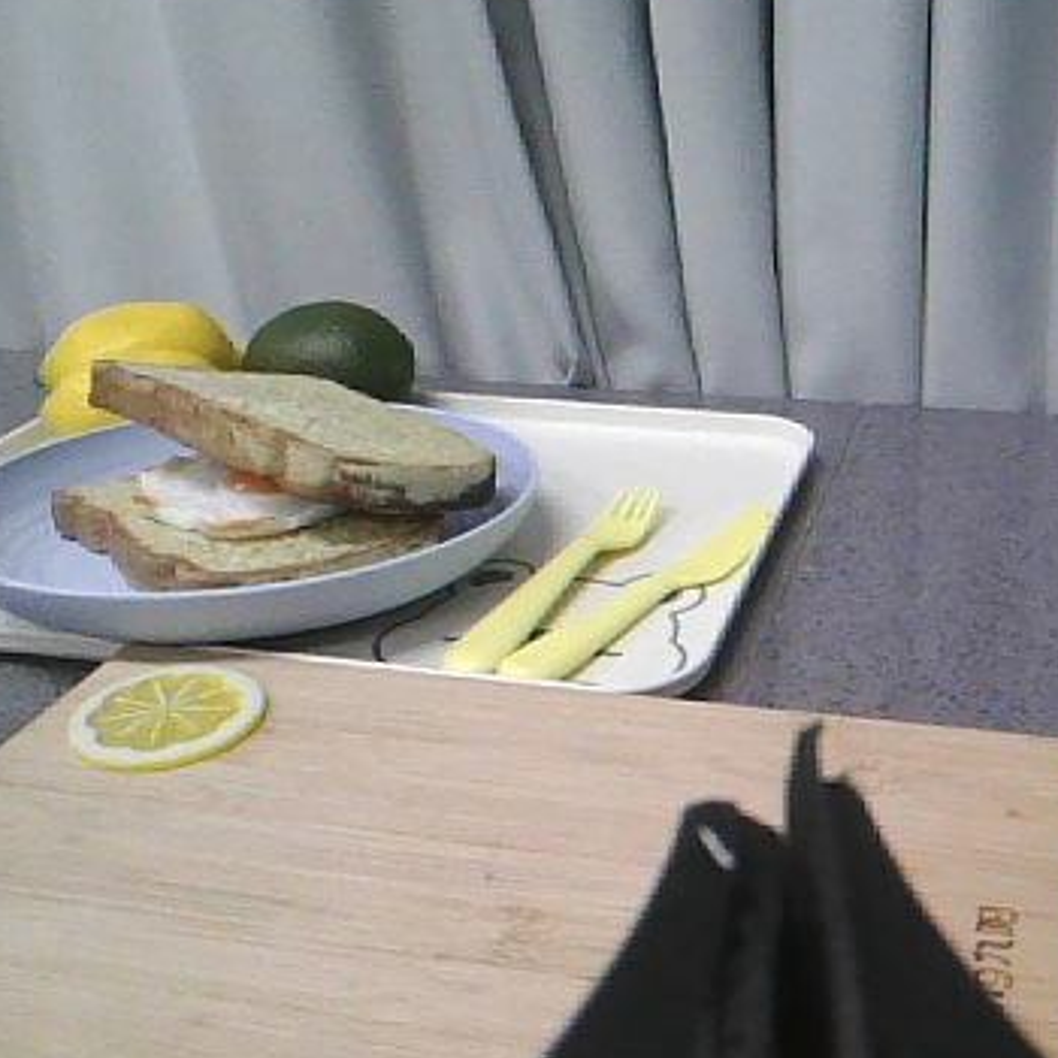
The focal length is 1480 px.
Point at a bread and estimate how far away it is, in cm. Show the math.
Pixel: (340, 445)
Opposite edges: (94, 365), (490, 497)
Apparent size = √((490 - 94)² + (497 - 365)²) = 417 px
Real size ≈ 16.6 cm
Distance = focal length · real size / apparent size = 1480 · 16.6 / 417 = 58.9 cm
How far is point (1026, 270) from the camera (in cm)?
74.4
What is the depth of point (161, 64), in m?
0.80
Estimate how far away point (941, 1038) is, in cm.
7.9
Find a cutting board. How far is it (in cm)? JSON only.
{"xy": [191, 1011], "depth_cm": 35.6}
